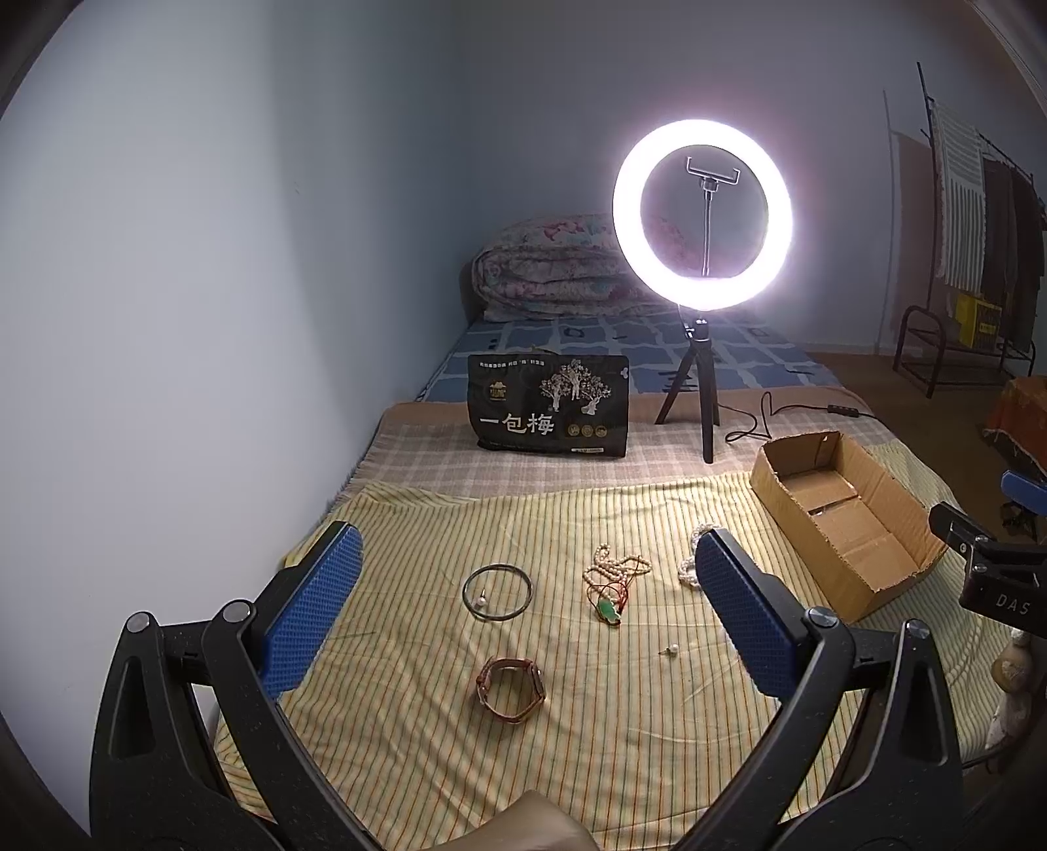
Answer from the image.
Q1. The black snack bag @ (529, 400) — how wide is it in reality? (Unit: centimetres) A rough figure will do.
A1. 14 centimetres.

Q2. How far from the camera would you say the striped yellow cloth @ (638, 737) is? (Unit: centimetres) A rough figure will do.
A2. 24 centimetres.

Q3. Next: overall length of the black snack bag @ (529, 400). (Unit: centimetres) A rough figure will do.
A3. 24 centimetres.

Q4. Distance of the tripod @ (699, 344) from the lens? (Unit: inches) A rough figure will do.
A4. 21 inches.

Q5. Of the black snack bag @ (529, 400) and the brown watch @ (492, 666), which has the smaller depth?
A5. The brown watch.

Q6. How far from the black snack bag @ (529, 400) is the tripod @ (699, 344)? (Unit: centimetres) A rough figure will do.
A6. 26 centimetres.

